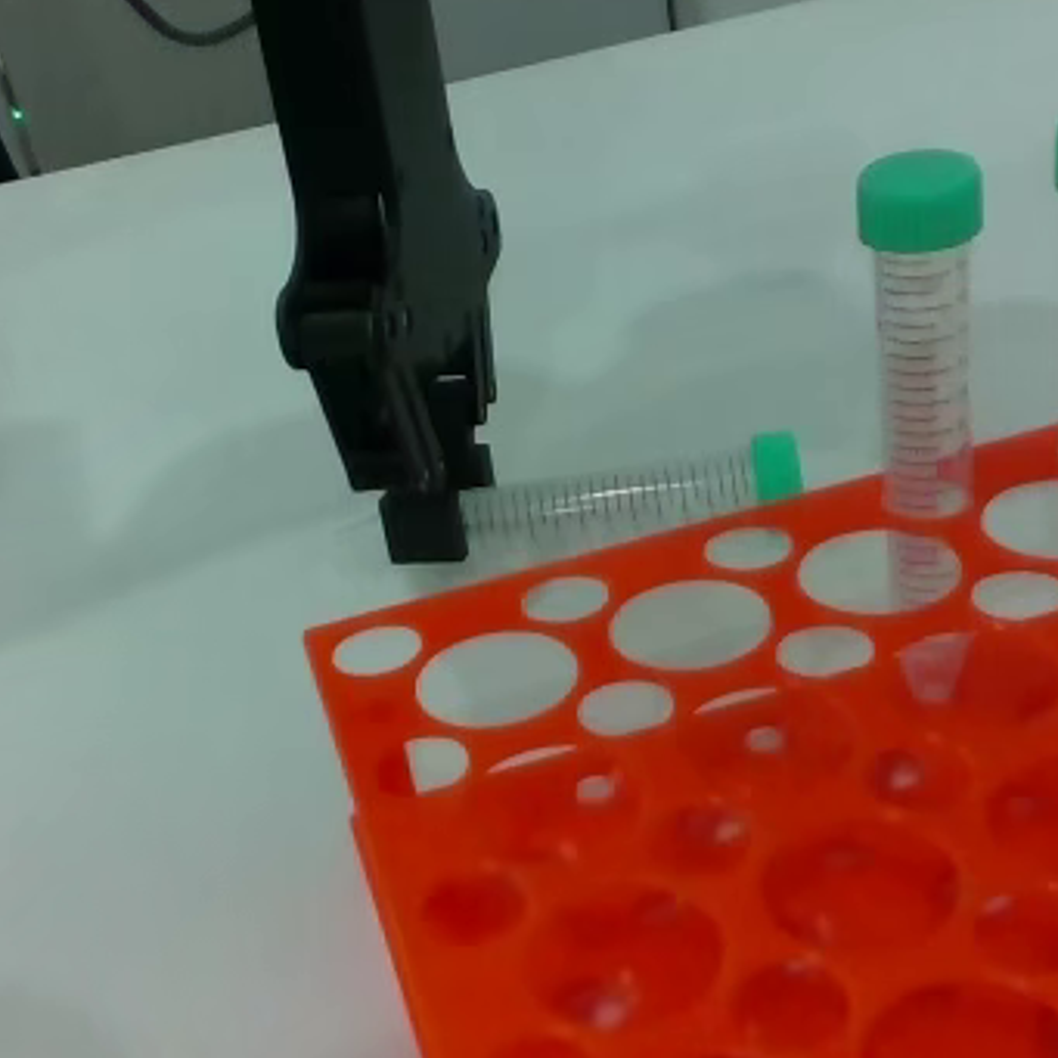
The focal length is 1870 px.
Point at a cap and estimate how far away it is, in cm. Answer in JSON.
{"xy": [916, 193], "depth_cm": 33.6}
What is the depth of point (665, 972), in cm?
30.0
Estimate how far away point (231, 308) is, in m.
0.643
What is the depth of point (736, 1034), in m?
0.275
